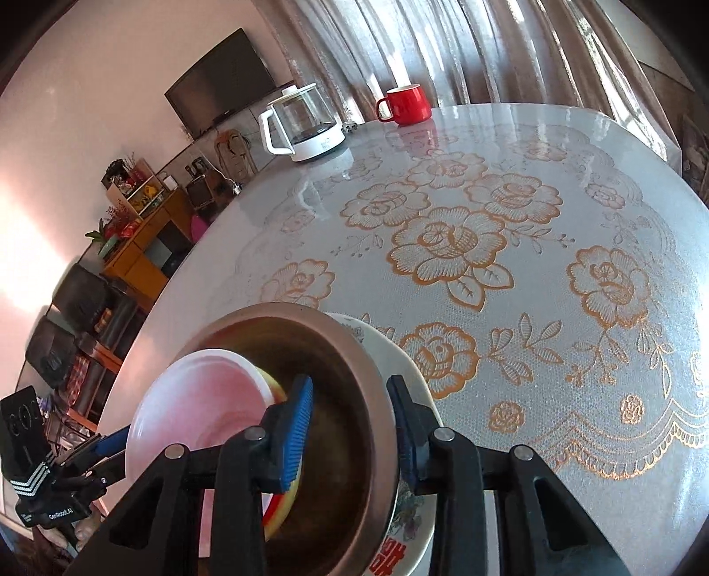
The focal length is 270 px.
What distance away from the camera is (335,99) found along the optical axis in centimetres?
138.3

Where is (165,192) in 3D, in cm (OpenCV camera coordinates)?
(-200.9, -128.1, 230.8)

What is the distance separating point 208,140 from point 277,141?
80.74 inches

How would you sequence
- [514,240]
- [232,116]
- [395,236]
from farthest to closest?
[232,116], [395,236], [514,240]

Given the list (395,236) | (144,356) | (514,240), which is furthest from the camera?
(144,356)

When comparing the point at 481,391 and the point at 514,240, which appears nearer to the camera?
the point at 481,391

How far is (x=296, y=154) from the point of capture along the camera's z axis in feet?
1.72

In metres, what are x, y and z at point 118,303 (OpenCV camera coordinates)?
(-2.108, -0.051, 1.842)

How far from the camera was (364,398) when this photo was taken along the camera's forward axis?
0.330 feet

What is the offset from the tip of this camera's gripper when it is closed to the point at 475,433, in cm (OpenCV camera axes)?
(7.2, 3.5, 0.4)

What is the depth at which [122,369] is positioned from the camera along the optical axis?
13.44 inches

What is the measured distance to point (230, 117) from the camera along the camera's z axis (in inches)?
64.34

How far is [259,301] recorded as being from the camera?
0.28 meters

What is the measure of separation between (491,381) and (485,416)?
0.076 feet

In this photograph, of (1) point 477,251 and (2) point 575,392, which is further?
(1) point 477,251

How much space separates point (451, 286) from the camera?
0.20 meters

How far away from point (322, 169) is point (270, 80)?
5.450 feet

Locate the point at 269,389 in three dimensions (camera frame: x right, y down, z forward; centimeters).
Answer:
(-3.6, 3.6, 11.6)

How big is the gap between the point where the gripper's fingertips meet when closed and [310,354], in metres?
0.03

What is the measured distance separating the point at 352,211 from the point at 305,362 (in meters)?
0.24

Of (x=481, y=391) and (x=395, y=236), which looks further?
(x=395, y=236)

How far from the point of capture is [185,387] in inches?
5.75

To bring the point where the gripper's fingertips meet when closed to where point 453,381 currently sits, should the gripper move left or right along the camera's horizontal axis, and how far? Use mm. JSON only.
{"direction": "right", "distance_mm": 65}

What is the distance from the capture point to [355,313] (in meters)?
0.22

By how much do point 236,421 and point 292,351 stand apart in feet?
0.21

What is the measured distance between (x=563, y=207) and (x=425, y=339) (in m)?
0.21

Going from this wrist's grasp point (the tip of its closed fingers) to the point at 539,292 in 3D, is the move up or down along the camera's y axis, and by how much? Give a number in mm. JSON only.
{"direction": "up", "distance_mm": 49}
